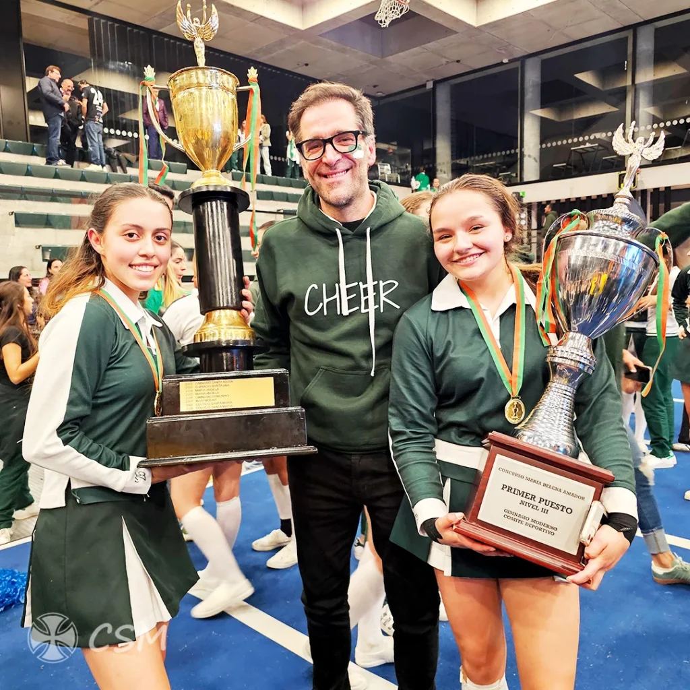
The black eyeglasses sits 180 cm from the camera.
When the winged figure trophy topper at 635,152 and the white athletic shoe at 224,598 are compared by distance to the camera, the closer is the winged figure trophy topper.
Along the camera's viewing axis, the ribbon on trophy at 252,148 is 209 cm out.
